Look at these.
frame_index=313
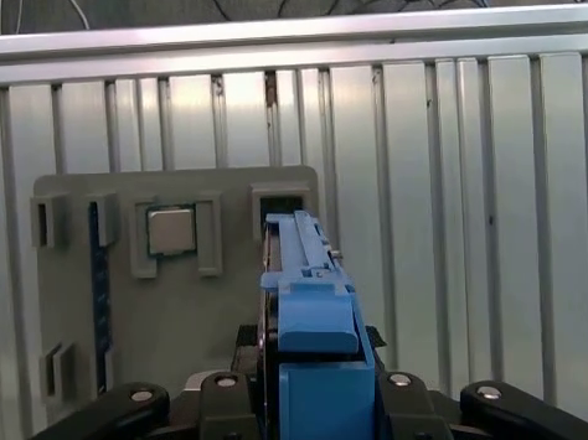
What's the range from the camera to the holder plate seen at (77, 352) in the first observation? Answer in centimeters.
35.9 centimeters
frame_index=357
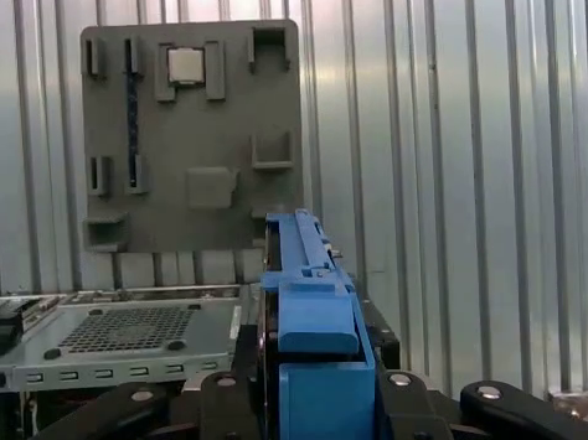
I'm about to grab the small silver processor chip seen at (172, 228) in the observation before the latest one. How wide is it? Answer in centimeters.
3.3 centimeters
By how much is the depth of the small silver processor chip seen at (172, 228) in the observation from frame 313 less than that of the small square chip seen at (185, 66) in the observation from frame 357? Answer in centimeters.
11.6 centimeters
